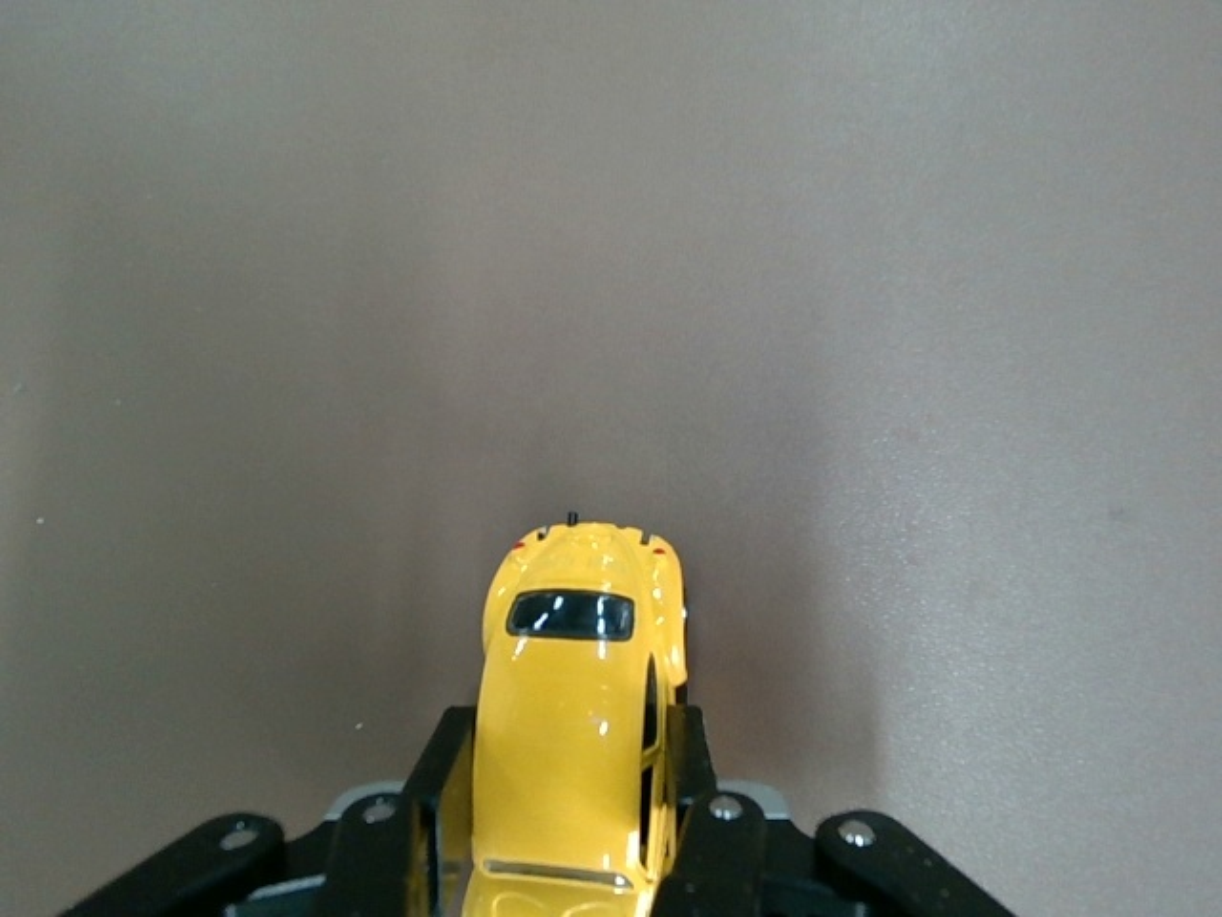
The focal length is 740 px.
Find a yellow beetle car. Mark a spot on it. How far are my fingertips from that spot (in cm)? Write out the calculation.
Where the fingertips would meet: at (570, 746), depth: about 16.4 cm
Yellow beetle car: at (583, 612), depth: about 14.3 cm
Forward = object depth - fingertip depth = 14.3 - 16.4 = -2.1 cm
Right of the fingertips: about 0.4 cm
Down from the fingertips: about -3.4 cm
Distance = sqrt(forward^2 + right^2 + down^2) = sqrt((-2.1)^2 + 0.4^2 + (-3.4)^2) = 4.0 cm
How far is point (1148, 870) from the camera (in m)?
0.151
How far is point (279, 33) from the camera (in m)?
0.225
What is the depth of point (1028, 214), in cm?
17.4
